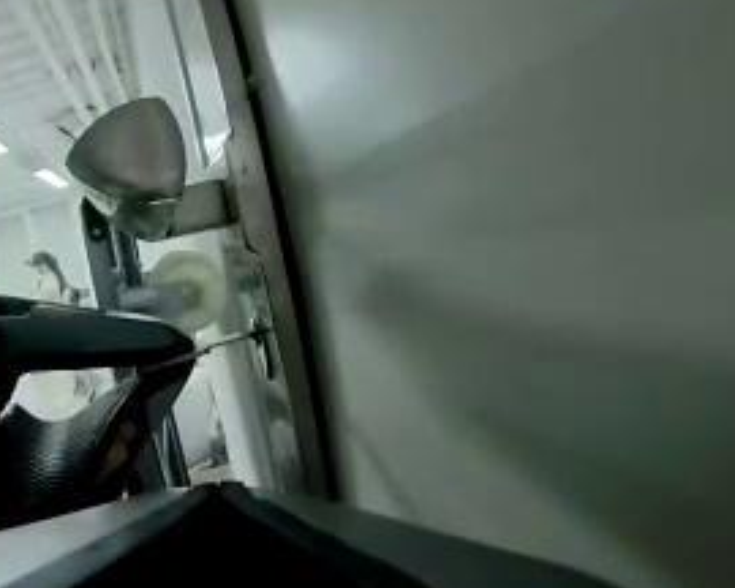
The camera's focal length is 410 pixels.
point (137, 428) depth from viewpoint: 5.7 inches.
distance camera to point (396, 1): 3.2 inches.
nearest to cam (point (9, 17)|point (472, 292)): Point (472, 292).
sensor-to-point (466, 265) distance: 3.5 inches.
depth at point (300, 42): 4.7 inches.
point (524, 295) depth: 3.1 inches.
direct distance point (137, 428)–point (300, 42): 6.2 inches.
